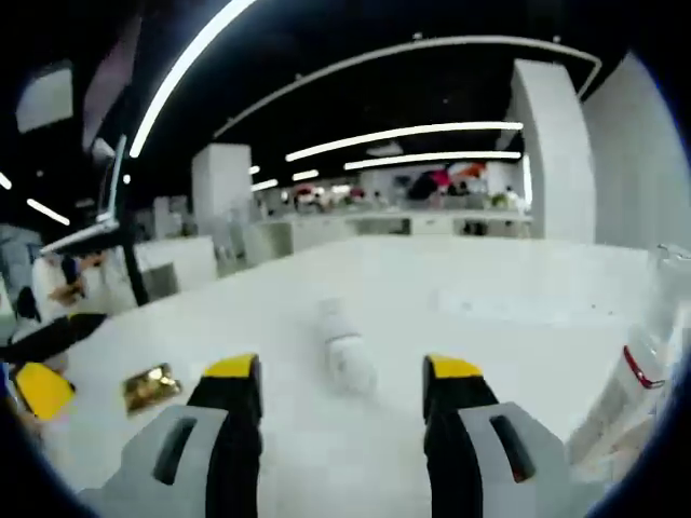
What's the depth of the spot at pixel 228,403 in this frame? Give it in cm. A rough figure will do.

About 6cm.

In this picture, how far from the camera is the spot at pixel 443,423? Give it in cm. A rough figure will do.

Depth: 6cm.

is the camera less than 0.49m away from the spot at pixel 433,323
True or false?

true

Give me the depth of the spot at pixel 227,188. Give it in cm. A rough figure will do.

I'd say 402cm.

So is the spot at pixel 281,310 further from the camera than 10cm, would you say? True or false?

true

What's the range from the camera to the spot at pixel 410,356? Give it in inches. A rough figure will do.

Close to 7in.

